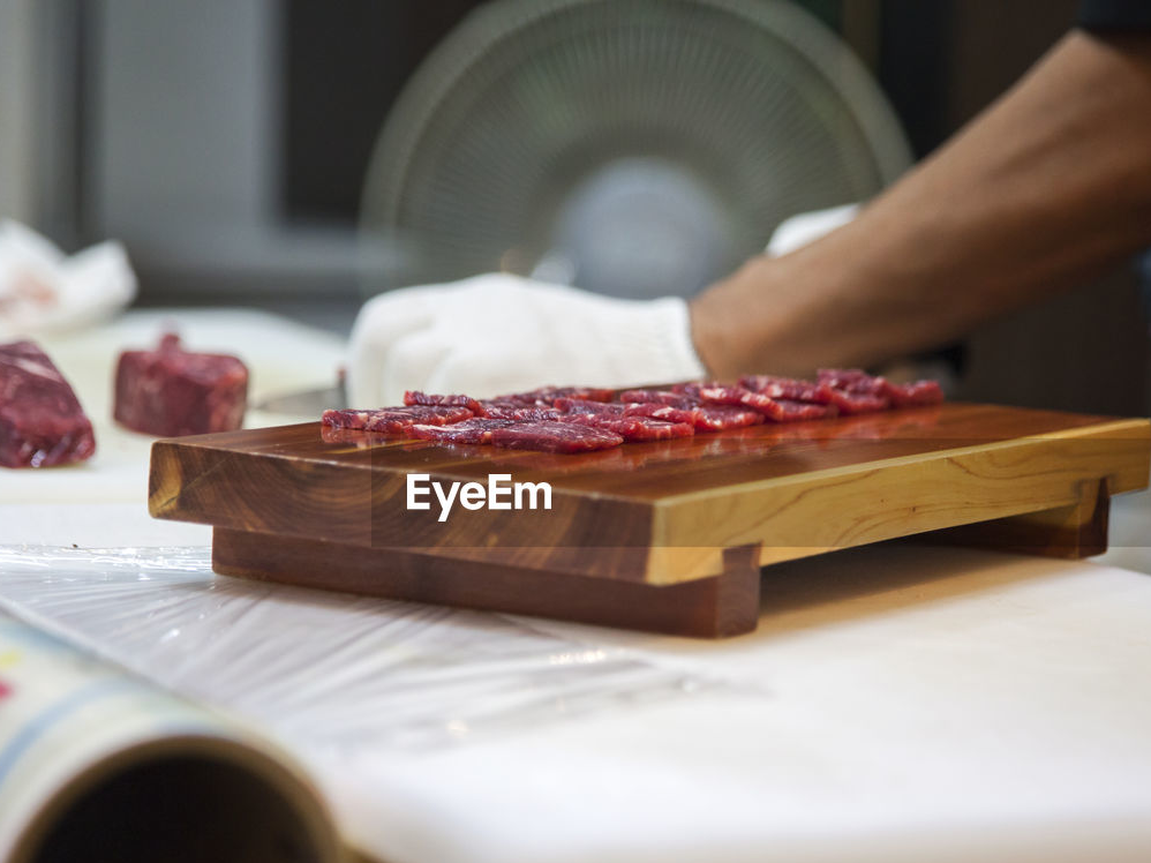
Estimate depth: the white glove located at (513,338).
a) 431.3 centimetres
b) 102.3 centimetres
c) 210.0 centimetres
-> b
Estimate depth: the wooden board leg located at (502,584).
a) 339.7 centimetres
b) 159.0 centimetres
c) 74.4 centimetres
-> c
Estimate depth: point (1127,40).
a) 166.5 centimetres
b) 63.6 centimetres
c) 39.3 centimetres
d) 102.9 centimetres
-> d
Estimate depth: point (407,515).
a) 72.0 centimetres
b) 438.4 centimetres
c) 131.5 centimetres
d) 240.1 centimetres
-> a
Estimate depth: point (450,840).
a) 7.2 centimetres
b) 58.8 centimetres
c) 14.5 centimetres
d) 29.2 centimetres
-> b
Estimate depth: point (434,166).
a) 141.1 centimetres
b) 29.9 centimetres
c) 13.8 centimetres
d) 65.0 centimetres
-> a
